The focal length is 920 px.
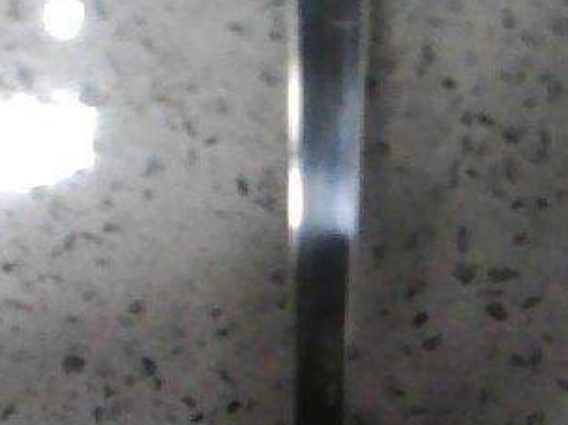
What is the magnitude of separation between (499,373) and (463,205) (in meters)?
0.024

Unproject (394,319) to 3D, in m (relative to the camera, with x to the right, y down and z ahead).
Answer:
(0.014, 0.014, 0.116)

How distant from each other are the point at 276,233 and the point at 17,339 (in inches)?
1.33

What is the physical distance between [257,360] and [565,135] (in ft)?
0.153

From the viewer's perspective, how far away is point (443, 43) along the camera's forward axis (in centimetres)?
10.6

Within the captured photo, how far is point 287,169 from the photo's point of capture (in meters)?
0.109

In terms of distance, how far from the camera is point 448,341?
0.117 metres

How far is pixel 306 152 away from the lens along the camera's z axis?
4.17 inches

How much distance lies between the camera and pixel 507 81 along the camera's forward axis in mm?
108

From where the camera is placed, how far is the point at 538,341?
0.389ft

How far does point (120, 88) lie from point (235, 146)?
1.4cm

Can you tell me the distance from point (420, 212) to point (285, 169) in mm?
17

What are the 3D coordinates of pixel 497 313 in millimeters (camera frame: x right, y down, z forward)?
(27, 13, 117)

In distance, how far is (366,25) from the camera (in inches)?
3.95

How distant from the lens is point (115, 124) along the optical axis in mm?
105

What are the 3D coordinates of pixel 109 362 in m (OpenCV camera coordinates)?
(-0.022, 0.019, 0.114)

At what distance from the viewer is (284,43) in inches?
4.10

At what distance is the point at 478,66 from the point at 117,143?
42 millimetres
